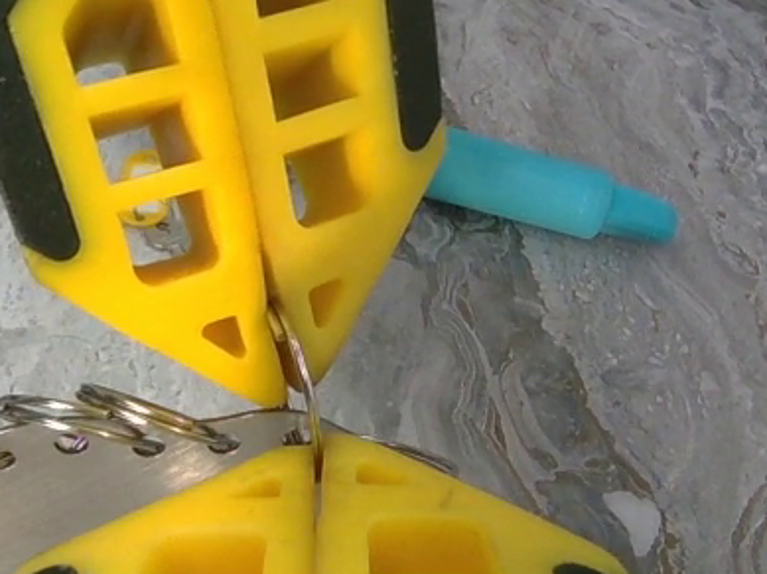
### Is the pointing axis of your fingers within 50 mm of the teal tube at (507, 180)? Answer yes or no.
no

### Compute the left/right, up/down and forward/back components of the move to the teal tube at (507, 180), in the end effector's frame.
87 mm to the right, 67 mm down, 235 mm forward

